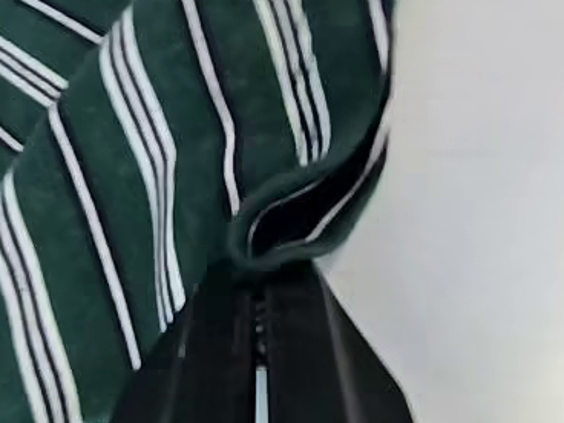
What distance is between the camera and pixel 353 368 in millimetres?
63

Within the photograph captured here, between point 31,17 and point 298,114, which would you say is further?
point 31,17

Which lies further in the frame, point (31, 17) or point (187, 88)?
point (31, 17)

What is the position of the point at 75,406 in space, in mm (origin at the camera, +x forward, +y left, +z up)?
(133, 59, -56)

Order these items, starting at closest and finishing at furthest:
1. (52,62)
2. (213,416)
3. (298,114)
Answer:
(213,416) → (298,114) → (52,62)

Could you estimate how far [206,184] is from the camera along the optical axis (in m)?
0.110

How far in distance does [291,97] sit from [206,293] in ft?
0.175

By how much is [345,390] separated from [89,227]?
9.2 centimetres

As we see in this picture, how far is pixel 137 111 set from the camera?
11.9 centimetres

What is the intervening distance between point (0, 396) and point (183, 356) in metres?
0.110

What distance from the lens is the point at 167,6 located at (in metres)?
0.118

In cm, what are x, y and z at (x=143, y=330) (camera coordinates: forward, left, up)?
(12.9, 3.8, -3.3)

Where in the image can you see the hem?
(276, 241)

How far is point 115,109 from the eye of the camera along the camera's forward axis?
122mm

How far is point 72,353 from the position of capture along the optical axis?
13.1 centimetres

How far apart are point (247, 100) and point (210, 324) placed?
0.059 m

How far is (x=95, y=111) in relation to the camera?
12.5 cm

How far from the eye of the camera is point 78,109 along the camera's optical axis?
5.00 inches
